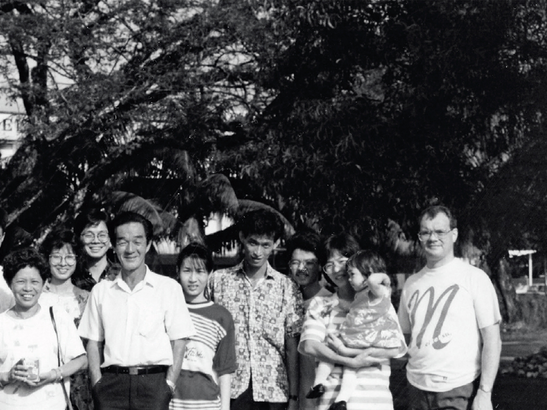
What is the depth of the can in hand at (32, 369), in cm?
475.0
